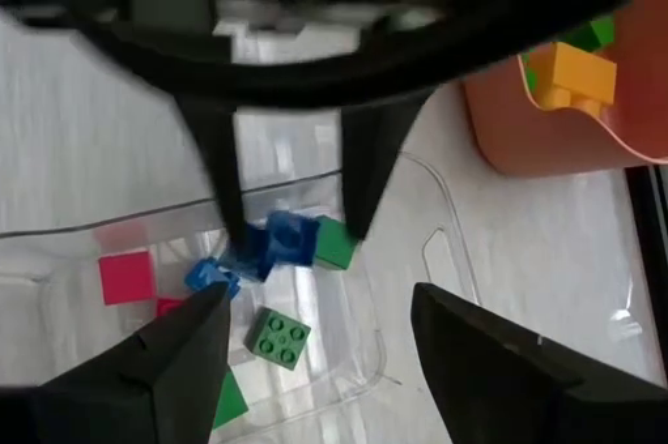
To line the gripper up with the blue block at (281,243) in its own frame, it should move 0.8 cm left and 5.2 cm down.
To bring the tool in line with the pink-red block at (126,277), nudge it left.
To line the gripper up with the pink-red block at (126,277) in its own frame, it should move 10.3 cm left and 5.8 cm down.
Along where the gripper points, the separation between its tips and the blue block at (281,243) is 17.6 cm.
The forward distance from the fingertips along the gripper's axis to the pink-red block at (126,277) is 13.6 cm.
